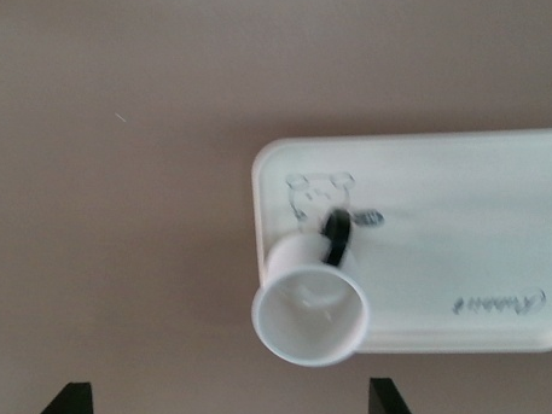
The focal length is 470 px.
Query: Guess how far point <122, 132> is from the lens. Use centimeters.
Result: That's 42.5 cm.
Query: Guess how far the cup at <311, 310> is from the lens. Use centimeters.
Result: That's 46.6 cm.
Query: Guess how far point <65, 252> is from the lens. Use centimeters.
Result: That's 47.0 cm.
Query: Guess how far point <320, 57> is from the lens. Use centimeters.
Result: That's 39.5 cm.
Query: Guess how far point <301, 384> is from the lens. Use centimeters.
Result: That's 50.6 cm.
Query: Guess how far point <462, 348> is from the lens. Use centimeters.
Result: That's 47.3 cm.
